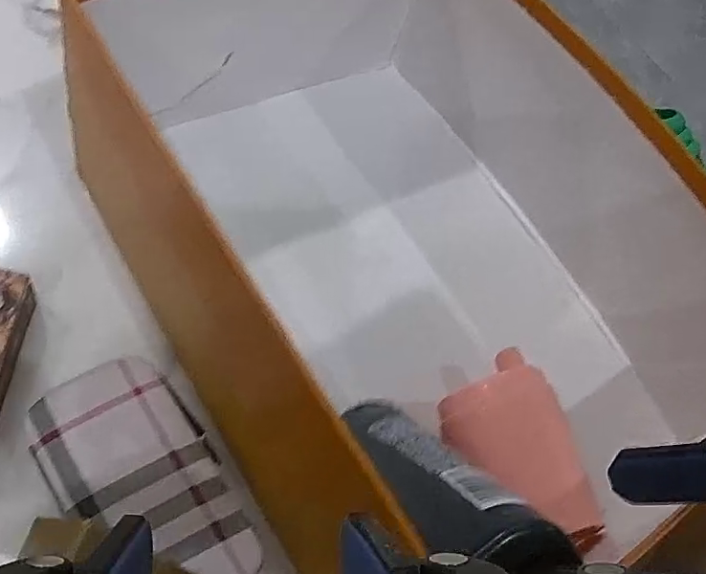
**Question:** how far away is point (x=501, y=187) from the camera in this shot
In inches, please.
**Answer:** 16.2 inches.

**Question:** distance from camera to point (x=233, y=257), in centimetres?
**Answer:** 20.6 centimetres.

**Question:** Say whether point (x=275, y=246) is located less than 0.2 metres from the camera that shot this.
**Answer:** Nope.

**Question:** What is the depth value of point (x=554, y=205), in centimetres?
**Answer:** 38.0 centimetres.

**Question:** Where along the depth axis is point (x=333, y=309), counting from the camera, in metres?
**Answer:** 0.343 metres.

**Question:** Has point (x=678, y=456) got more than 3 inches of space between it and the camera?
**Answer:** Yep.

